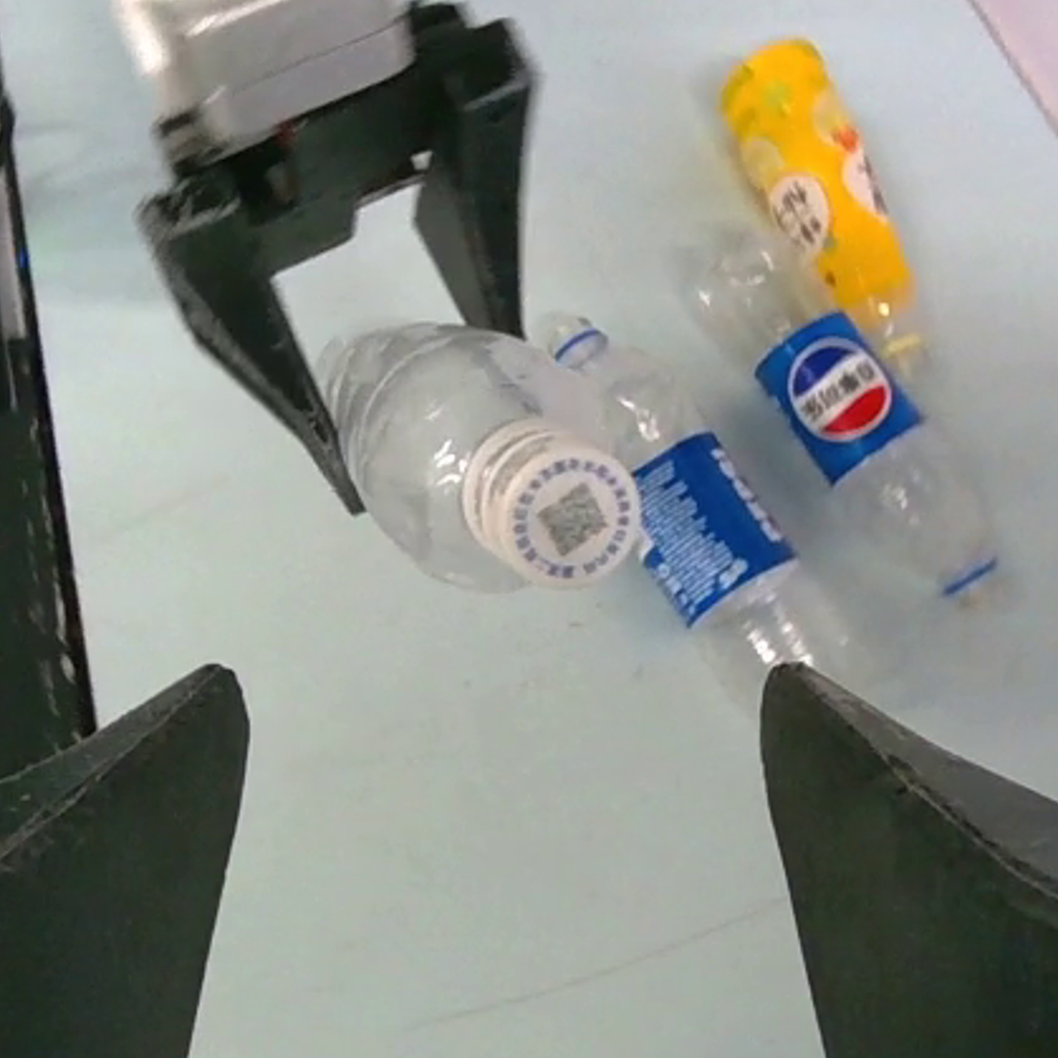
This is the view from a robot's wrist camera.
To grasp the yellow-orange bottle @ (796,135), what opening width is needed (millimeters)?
~53 millimeters
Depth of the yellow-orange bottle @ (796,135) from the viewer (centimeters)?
~62.4 centimeters
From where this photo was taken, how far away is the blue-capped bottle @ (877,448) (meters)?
~0.553 meters
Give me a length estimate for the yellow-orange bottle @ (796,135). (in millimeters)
~214 millimeters
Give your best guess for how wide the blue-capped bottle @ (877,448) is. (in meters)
~0.056 meters
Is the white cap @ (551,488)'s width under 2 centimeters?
Nope
